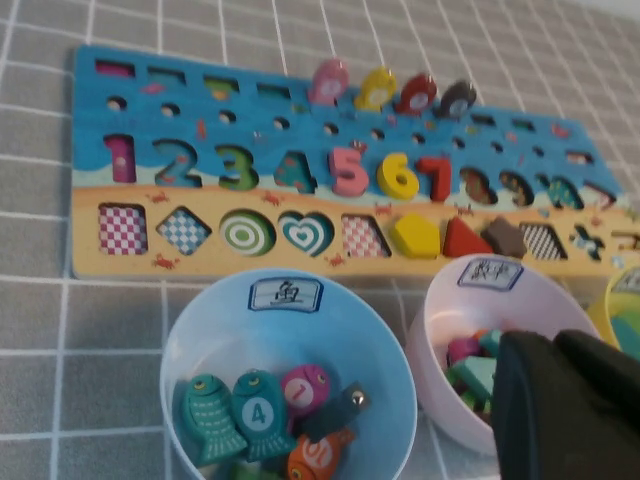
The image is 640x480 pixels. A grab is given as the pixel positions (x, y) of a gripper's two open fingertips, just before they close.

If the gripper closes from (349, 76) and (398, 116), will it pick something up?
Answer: Yes

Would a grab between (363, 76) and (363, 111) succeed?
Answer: Yes

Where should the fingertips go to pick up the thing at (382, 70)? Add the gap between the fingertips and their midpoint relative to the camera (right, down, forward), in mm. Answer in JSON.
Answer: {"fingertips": [[366, 70], [379, 123]], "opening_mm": 58, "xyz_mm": [40, -117, 473]}

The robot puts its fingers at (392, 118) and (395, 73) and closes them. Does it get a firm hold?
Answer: No

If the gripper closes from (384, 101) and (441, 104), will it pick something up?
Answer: No

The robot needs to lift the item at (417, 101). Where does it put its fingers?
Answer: [[387, 85], [435, 122]]

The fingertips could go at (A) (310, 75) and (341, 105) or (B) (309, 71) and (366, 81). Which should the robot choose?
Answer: A

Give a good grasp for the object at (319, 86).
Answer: [[293, 68], [357, 112]]

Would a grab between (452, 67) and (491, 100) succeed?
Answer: No

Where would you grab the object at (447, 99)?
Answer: [[420, 90], [483, 124]]

